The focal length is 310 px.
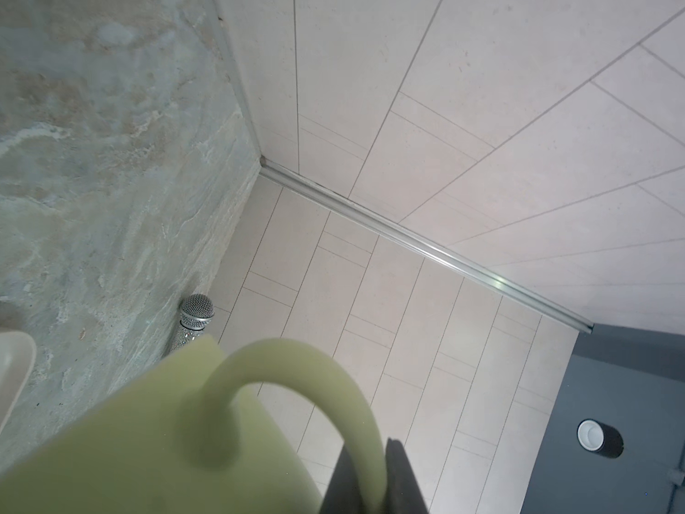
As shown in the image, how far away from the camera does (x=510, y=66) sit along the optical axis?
26.3 cm

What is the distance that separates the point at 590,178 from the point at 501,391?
0.66 m

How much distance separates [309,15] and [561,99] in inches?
9.74

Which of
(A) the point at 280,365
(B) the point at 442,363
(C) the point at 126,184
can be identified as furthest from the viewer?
(B) the point at 442,363

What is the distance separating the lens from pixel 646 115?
0.795 ft

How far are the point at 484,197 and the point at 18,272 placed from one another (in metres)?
0.51

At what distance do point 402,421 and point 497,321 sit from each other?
36.2cm

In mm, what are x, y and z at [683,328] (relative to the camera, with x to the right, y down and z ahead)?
(708, 137, 575)

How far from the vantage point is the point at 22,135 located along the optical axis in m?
0.19

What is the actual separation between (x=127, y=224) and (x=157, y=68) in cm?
13.1

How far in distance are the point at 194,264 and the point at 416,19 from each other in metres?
0.43

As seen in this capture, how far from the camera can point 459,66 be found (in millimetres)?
288

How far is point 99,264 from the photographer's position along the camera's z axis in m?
0.29

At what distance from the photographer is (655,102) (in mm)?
230

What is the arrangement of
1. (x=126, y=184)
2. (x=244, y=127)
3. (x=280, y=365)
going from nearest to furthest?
(x=280, y=365) < (x=126, y=184) < (x=244, y=127)

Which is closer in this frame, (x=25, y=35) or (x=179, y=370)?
(x=179, y=370)

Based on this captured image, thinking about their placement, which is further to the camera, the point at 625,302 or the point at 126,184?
the point at 625,302

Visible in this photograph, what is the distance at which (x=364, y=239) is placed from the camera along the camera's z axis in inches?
30.22

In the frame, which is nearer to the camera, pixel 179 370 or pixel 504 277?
pixel 179 370

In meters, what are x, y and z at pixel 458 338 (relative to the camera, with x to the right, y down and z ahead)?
(0.311, 0.207, 0.791)

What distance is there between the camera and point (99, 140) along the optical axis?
0.799 feet

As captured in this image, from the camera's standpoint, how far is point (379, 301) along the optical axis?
765 millimetres

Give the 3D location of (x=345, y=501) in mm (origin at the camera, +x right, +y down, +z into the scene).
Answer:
(1, 49, 64)
